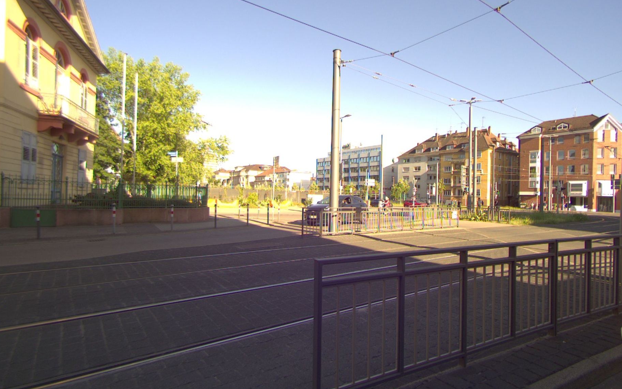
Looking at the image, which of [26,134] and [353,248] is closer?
[353,248]

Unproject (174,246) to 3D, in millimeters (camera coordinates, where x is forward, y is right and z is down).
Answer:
(8241, -3357, 1219)

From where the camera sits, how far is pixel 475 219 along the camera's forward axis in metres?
20.1

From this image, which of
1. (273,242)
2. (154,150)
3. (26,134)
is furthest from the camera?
(154,150)

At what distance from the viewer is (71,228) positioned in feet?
39.5

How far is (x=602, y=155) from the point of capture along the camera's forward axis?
70.3 meters

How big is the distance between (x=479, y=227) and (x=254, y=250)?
38.8ft

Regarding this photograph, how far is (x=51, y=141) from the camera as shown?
53.6ft

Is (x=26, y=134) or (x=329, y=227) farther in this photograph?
(x=26, y=134)

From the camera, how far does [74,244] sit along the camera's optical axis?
8962 millimetres

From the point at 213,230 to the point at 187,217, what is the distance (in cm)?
429

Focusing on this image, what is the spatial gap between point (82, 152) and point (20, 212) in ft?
25.1

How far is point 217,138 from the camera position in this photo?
5766cm

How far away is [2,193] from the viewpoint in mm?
12279

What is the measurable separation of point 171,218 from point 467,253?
42.0ft

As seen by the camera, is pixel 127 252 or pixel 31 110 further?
pixel 31 110

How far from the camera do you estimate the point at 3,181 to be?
40.5 ft

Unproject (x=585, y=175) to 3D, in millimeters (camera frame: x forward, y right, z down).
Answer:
(71150, 58624, -3935)

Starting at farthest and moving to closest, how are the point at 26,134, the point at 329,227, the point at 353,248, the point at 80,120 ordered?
the point at 80,120, the point at 26,134, the point at 329,227, the point at 353,248

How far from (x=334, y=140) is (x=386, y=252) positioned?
5217mm

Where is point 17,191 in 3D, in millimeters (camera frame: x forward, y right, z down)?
(13252, -11529, -130)

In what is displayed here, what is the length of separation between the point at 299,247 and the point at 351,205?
376 centimetres

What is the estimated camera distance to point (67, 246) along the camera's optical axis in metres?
8.58
